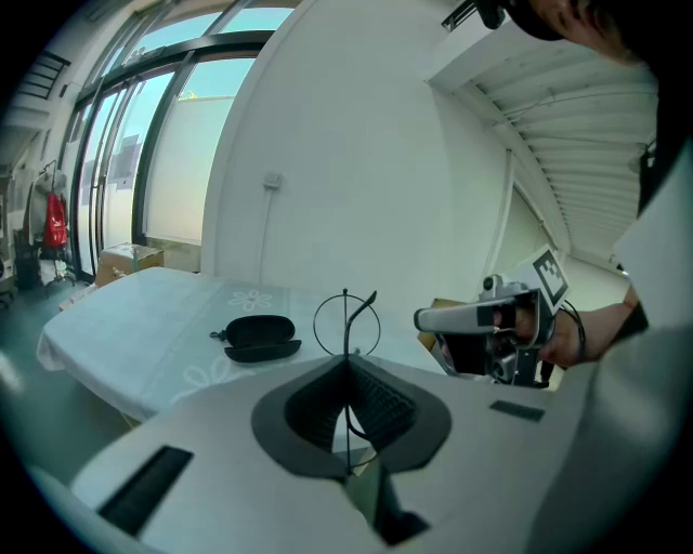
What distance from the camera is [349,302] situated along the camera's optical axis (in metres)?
0.722

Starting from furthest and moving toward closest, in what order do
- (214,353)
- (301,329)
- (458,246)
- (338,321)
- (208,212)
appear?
1. (458,246)
2. (208,212)
3. (338,321)
4. (301,329)
5. (214,353)

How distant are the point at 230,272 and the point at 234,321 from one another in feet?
2.327

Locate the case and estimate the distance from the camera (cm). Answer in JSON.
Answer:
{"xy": [261, 334], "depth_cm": 37.0}

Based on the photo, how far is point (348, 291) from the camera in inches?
41.95

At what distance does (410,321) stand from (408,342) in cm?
84.3

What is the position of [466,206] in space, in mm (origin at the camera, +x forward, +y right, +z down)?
(1058, 927, -551)

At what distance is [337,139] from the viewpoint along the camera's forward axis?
0.769 m

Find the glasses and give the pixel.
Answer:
(348, 321)

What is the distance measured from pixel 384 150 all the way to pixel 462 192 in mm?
690

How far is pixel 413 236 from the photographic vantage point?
1.041 metres

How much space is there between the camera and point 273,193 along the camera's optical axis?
2.616 feet

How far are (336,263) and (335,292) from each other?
19.5 cm

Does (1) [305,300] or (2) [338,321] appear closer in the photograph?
(2) [338,321]

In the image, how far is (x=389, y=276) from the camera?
109.3 centimetres

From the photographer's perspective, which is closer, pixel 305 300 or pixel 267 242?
pixel 305 300

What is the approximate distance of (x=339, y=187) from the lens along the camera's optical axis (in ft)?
2.826

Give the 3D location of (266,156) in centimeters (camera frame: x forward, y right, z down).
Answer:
(72.3, -44.3, -65.9)

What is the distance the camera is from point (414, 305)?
3.999 ft
